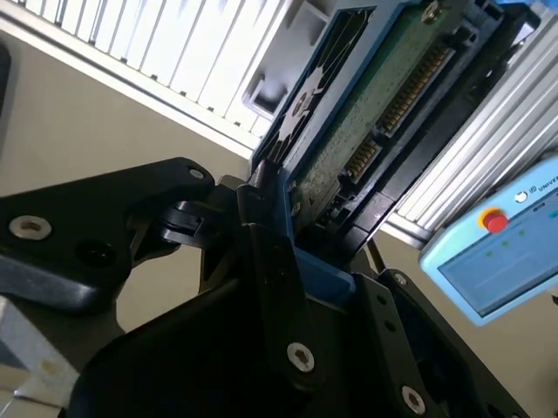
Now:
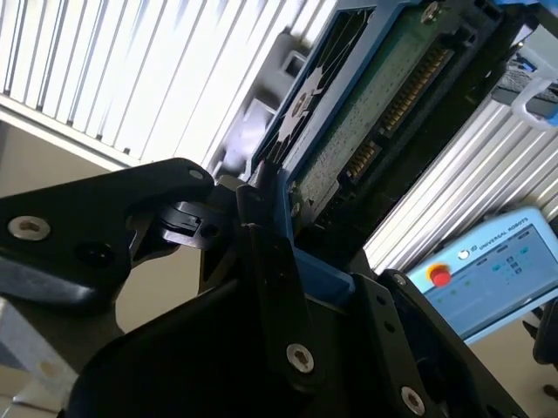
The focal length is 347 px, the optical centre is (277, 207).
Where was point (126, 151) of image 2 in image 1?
[154, 77]
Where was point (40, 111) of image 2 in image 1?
[59, 27]
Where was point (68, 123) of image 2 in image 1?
[90, 42]
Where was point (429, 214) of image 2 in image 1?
[482, 154]
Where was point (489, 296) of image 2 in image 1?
[543, 249]
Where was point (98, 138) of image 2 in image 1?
[123, 61]
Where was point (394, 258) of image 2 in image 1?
[440, 206]
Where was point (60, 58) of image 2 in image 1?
out of view
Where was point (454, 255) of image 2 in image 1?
[510, 198]
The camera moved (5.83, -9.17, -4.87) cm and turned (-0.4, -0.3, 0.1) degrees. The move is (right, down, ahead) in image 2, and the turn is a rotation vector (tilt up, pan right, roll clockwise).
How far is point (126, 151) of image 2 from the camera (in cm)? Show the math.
In image 1: (154, 77)
Lens distortion: small
Corrected for the turn = (154, 77) rotated by (0.4, 0.3, -0.1) degrees = (155, 75)
Shift in y = 75 − 151 = -76 px
Pixels from centre = 75 − 207 = -132 px
Depth = (focal length × move down − pixels from centre × move ahead) ÷ shift = (347 × (-9.17) − (-132) × (-4.87)) ÷ (-76) = (-3181.99 − 642.84) ÷ (-76) = -3824.83 ÷ (-76) = 50.3 cm
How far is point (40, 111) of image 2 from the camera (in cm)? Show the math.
In image 1: (59, 27)
Lens distortion: small
Corrected for the turn = (59, 27) rotated by (0.4, 0.3, -0.1) degrees = (60, 25)
Shift in y = 25 − 111 = -86 px
Pixels from centre = 25 − 207 = -182 px
Depth = (focal length × move down − pixels from centre × move ahead) ÷ shift = (347 × (-9.17) − (-182) × (-4.87)) ÷ (-86) = (-3181.99 − 886.34) ÷ (-86) = -4068.33 ÷ (-86) = 47.3 cm
